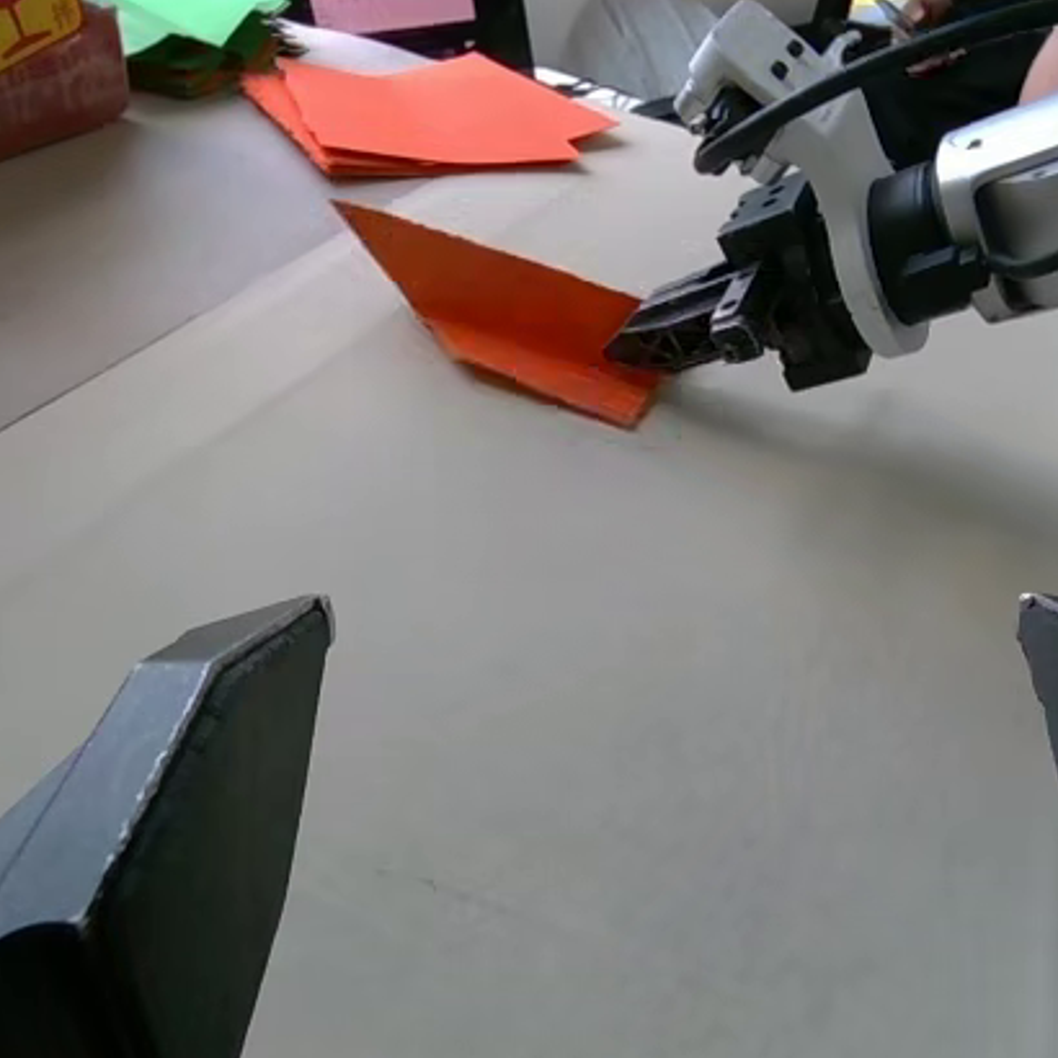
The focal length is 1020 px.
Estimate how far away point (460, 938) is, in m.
0.21
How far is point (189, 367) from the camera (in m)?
0.38
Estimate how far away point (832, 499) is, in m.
0.36
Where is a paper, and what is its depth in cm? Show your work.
Location: (509, 310)
Edges: (472, 367), (513, 253)
Size in pixels = sqrt((513 - 472)**2 + (367 - 253)**2) = 121 px
Physical size ~ 4.6 cm
Depth = focal length * physical size / size in pixels = 1020 * 4.6 / 121 = 38.8 cm
